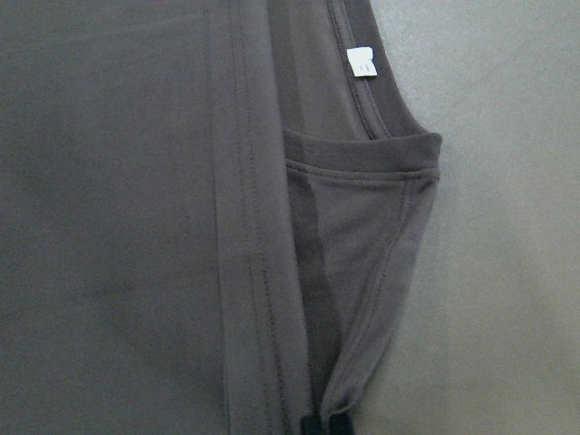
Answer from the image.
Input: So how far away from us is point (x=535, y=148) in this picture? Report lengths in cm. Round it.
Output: 20
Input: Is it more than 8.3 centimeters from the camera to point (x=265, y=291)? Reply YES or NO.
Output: YES
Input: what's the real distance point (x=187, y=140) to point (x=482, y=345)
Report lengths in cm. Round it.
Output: 17
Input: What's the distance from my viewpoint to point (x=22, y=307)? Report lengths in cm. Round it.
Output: 19
